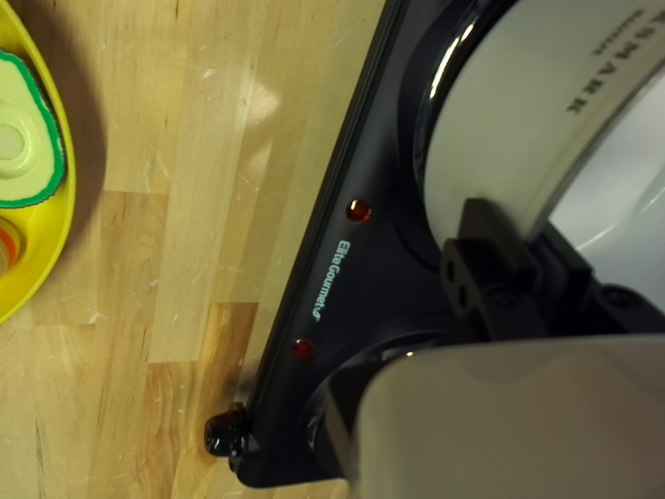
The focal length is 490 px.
1. How far are the point at <81, 430> and the point at <220, 300> from each other?
A. 0.15 m
B. 0.09 m
C. 0.25 m
A
2. How far are the point at <606, 103> and the point at <311, 229> from each other?
A. 0.08 m
B. 0.16 m
B
3. How far are the point at <239, 56> and the point at <100, 147> from each other?
A. 0.08 m
B. 0.03 m
C. 0.04 m
D. 0.06 m
A
4. depth of the point at <220, 300>
A. 3.38 m
B. 0.71 m
C. 0.33 m
D. 1.55 m
C
5. distance camera the point at <81, 430>
A. 1.10 m
B. 0.51 m
C. 0.75 m
D. 0.35 m
D
6. Looking at this photo, is the point at <239, 56> or the point at <606, 103> farther from where the picture was taken?
A. the point at <239, 56>
B. the point at <606, 103>
A
7. how far away is the point at <549, 107> from the camera in this shot
A. 0.14 m
B. 0.28 m
A
8. The point at <311, 229> is less than 0.1 m from camera, true?
A. No
B. Yes
A
